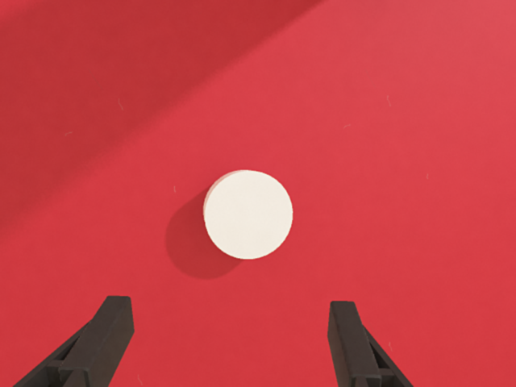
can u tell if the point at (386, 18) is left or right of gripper right
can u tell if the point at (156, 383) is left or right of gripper left
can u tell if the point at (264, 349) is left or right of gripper right
